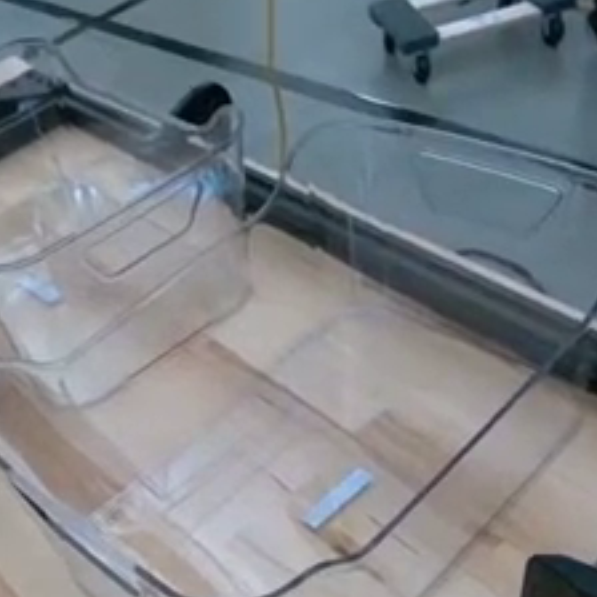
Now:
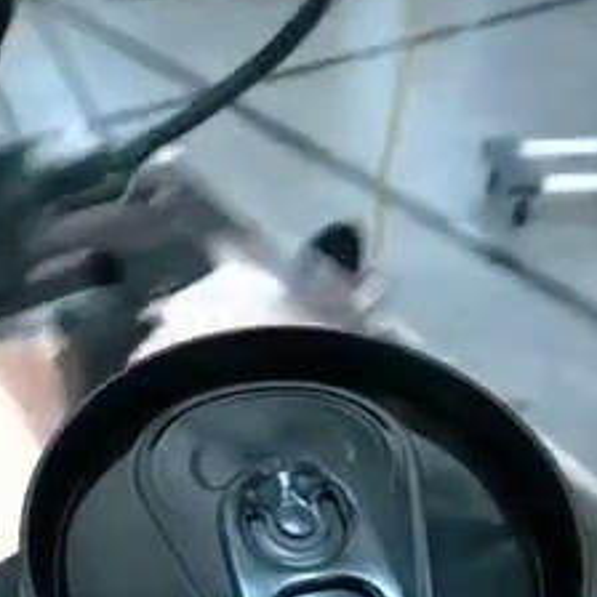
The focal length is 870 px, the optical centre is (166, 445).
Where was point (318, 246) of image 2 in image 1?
[179, 116]
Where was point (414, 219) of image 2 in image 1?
[312, 98]
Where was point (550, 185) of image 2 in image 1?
[445, 33]
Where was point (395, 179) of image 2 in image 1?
[285, 62]
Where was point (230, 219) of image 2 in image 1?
[97, 116]
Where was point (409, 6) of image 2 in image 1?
out of view
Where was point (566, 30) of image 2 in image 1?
out of view
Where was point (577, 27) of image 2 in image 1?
out of view
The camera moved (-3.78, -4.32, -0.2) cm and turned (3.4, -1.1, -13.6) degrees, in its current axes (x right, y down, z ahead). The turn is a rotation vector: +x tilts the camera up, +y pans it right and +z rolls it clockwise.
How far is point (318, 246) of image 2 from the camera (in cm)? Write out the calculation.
Same point in image 1: (179, 116)
Lens distortion: small
With the camera's turn undone = (179, 116) rotated by (-3.4, 1.1, 13.6) degrees = (265, 187)
Shift in y = 187 - 246 = -59 px
Pixels from centre = 187 - 445 = -258 px
Depth = (focal length * move down - pixels from centre * move ahead) / shift = (870 * (-4.32) - (-258) * (-0.2)) / (-59) = (-3758.4 - 51.6) / (-59) = -3810 / (-59) = 64.6 cm
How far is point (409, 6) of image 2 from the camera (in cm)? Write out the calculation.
Same point in image 1: out of view, so can't triangulate
Estimated depth ≈ 401.5 cm
